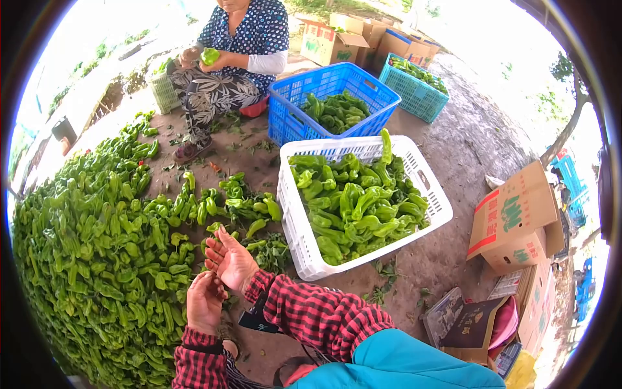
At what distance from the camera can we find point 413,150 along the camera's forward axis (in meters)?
0.80

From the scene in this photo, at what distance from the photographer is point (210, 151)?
0.93m

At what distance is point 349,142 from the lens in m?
0.71

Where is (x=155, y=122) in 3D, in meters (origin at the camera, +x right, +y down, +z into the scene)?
(-1.063, -0.499, 0.984)

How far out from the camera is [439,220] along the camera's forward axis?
656 mm

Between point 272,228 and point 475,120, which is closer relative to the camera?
point 272,228

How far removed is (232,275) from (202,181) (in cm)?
71.0

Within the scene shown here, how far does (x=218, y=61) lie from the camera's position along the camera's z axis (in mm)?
519

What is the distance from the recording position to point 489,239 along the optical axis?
28.98 inches

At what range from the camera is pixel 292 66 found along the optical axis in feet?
4.82

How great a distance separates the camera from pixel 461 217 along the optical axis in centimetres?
100.3

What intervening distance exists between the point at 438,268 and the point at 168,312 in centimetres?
131.2

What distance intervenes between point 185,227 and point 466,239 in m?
1.56

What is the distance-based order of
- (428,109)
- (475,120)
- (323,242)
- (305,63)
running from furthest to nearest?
(475,120) → (305,63) → (428,109) → (323,242)

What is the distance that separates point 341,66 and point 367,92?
0.726ft

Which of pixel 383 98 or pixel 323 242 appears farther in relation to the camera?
pixel 383 98

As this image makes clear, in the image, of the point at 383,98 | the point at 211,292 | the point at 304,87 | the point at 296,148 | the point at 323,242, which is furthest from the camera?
the point at 383,98

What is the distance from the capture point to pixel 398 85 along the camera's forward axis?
4.123 feet

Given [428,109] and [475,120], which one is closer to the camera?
[428,109]

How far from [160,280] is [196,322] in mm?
498

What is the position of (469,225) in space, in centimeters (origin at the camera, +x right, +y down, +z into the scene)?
(105.7, 19.4, 100.2)

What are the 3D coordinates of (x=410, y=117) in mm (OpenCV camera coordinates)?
(823, -648, 1411)

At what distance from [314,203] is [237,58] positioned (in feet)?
1.95
